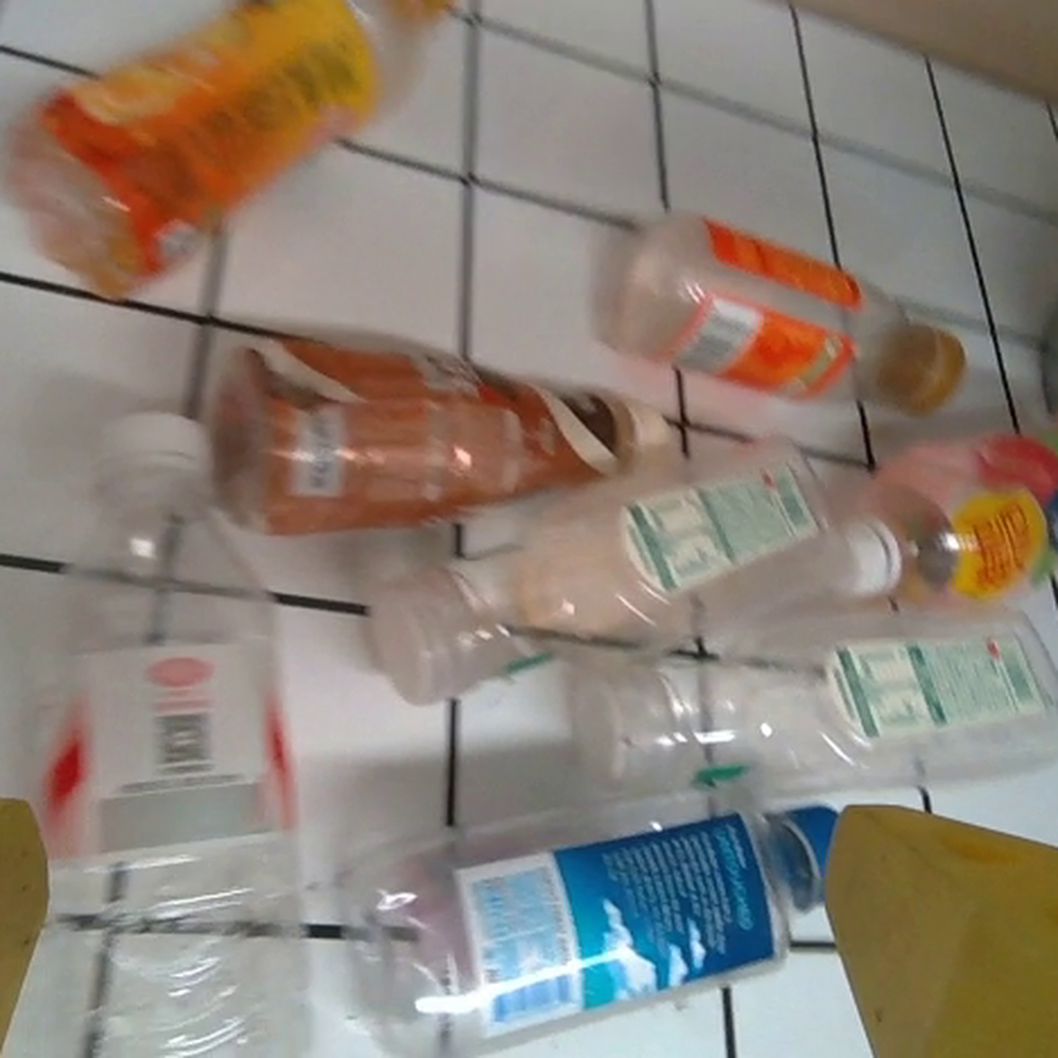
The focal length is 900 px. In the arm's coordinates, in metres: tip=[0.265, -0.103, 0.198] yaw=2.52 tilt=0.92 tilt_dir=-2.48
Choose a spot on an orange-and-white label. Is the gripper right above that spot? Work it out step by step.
Orange-and-white label: at (767, 322)
Going straight down, the gripper lands at: (205, 881)
Gap right in the picture ≈ 0.185 m
Gap up in the picture ≈ 0.197 m
Picture right, in the arm's axes = (cos(yaw), sin(yaw)) = (cos(2.52), sin(2.52)) = (-0.813, 0.582)
Picture up, in the arm's axes = (-sin(yaw), cos(yaw)) = (-0.582, -0.813)
Move = gap right × picture right + gap up × picture up = 0.185 × (-0.813, 0.582) + 0.197 × (-0.582, -0.813) = (-0.265, -0.052) m
Goal = tip + move = (0.265, -0.103) + (-0.265, -0.052) = (0.000, -0.155) m
Distance to move = √((-0.265)² + (-0.052)²) = 0.270 m
Lined up (within 0.02 m)? 0.270 ≥ 0.02, so no
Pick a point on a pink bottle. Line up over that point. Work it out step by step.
Pink bottle: at (1016, 505)
Going straight down, the gripper lands at: (205, 881)
Gap right in the picture ≈ 0.274 m
Gap up in the picture ≈ 0.129 m
Picture right, in the arm's axes = (cos(yaw), sin(yaw)) = (cos(2.52), sin(2.52)) = (-0.813, 0.582)
Picture up, in the arm's axes = (-sin(yaw), cos(yaw)) = (-0.582, -0.813)
Move = gap right × picture right + gap up × picture up = 0.274 × (-0.813, 0.582) + 0.129 × (-0.582, -0.813) = (-0.298, 0.055) m
Goal = tip + move = (0.265, -0.103) + (-0.298, 0.055) = (-0.033, -0.048) m
Distance to move = √((-0.298)² + 0.055²) = 0.303 m
Already lined up (within 0.02 m)? 0.303 ≥ 0.02, so no
